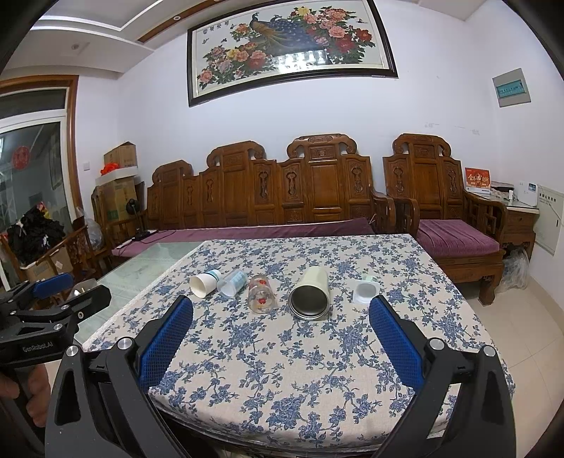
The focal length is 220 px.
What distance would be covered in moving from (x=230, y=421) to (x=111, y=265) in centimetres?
200.9

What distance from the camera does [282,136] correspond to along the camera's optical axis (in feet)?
5.088

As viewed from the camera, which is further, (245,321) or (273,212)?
(273,212)

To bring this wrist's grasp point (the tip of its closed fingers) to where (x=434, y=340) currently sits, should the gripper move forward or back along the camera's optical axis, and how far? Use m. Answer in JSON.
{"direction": "back", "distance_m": 0.064}

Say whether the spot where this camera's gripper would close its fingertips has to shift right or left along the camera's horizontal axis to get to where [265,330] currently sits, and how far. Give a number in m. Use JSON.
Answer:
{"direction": "left", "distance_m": 0.035}

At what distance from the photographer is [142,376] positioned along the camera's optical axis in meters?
0.057

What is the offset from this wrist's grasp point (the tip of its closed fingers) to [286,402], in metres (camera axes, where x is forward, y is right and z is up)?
(0.138, 0.007, -0.222)

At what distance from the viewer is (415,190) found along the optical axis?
1.353 meters

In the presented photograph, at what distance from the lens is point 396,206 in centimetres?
103.7

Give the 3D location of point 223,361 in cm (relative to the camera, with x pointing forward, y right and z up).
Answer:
(36.0, -11.1, -23.9)

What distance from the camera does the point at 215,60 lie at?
1.399m

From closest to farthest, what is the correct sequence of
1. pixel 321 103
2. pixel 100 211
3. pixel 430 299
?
pixel 430 299 < pixel 321 103 < pixel 100 211

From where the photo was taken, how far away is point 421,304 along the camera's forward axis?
430 millimetres

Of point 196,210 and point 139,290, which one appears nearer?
point 139,290

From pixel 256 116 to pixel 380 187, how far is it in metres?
1.121

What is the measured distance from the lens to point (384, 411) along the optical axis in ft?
0.713

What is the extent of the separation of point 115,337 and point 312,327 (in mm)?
505

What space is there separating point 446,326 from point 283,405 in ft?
1.206

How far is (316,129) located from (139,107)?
1.980 meters

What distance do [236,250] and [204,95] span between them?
1.541m

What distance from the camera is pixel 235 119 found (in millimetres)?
1582

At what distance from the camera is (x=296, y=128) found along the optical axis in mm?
1506

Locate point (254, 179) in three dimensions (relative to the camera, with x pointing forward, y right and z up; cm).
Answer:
(164.5, -20.6, 45.0)

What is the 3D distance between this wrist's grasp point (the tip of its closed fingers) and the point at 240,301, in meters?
0.460

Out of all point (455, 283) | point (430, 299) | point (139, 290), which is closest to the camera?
point (430, 299)

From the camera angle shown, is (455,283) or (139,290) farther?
(455,283)

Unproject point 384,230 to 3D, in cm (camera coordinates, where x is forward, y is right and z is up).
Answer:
(103.2, 53.4, 3.6)
